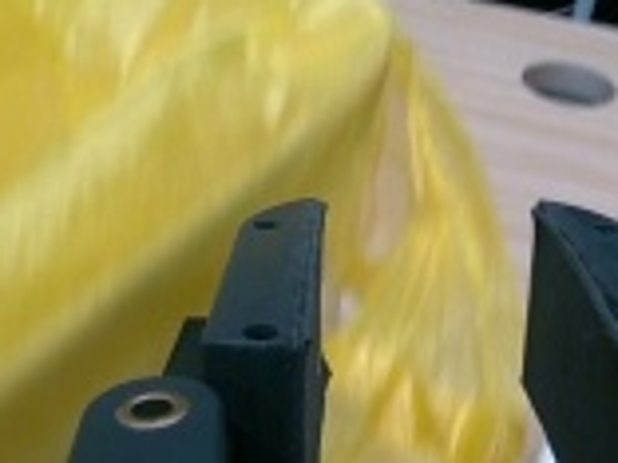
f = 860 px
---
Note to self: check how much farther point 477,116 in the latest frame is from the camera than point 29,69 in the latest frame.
24.5 cm
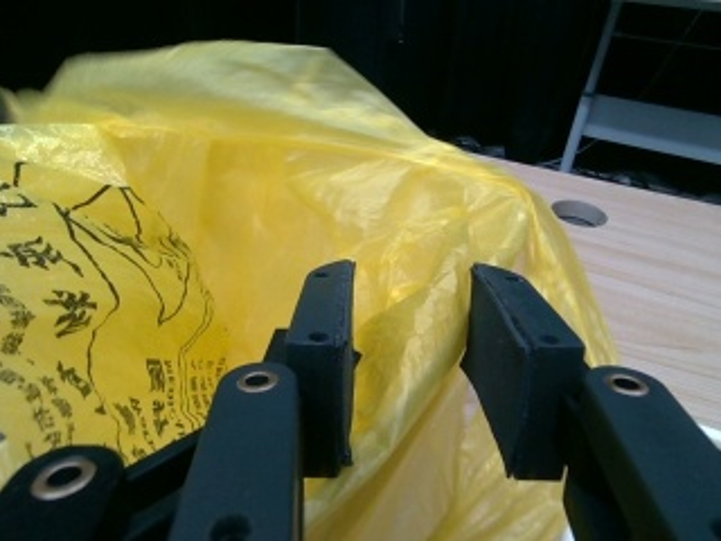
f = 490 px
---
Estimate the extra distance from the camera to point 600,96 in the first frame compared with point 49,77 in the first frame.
26.8 cm
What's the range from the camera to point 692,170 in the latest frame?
182.2 cm
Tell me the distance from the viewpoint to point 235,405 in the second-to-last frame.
7.1 cm
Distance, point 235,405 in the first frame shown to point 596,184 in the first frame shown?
32.6 cm
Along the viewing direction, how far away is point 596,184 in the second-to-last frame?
36.8 cm
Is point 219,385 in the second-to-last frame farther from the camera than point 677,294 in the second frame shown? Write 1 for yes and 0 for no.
0
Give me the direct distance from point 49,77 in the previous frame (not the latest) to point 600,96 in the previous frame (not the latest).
33.5 cm
